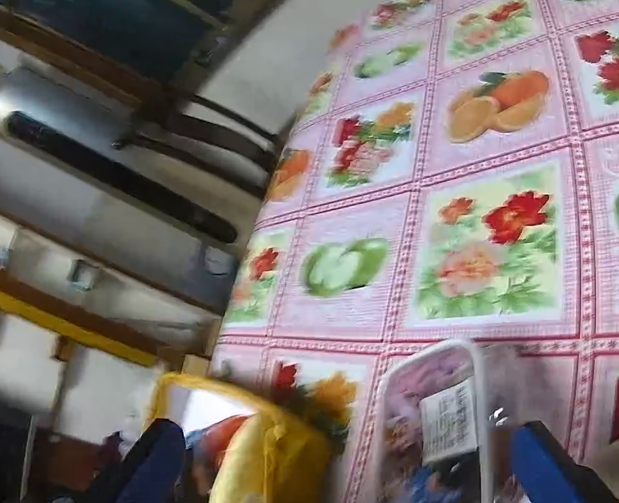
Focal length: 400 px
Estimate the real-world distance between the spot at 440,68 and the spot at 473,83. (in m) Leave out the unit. 0.056
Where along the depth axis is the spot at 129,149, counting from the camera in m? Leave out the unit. 1.698
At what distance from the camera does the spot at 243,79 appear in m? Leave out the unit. 1.561
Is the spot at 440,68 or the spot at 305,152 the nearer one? spot at 440,68
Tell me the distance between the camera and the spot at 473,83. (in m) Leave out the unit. 0.286
